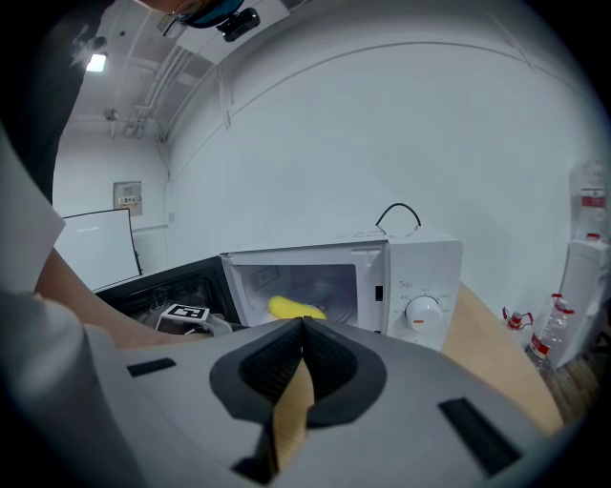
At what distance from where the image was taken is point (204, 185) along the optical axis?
115.3 centimetres

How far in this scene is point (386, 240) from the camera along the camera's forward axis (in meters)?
0.152

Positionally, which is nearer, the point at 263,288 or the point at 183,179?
the point at 263,288

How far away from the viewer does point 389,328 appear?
143mm

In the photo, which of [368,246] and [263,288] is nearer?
[368,246]

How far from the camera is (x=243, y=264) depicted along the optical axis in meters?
0.276

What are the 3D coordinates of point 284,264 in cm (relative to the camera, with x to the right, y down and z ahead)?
(-3.5, 3.3, 22.9)

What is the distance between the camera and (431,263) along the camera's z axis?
0.369 feet

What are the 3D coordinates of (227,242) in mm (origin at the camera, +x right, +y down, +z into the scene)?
(-653, -16, 1122)

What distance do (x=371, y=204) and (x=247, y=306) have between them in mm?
642

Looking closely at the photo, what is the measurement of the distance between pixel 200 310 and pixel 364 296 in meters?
0.245

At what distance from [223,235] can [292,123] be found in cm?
99.1

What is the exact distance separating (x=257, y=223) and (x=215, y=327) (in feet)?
2.793

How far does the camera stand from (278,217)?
862 mm

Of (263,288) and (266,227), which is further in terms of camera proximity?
(266,227)

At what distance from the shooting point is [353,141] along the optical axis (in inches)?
23.45

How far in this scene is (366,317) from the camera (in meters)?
0.183

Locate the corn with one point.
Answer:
(296, 308)
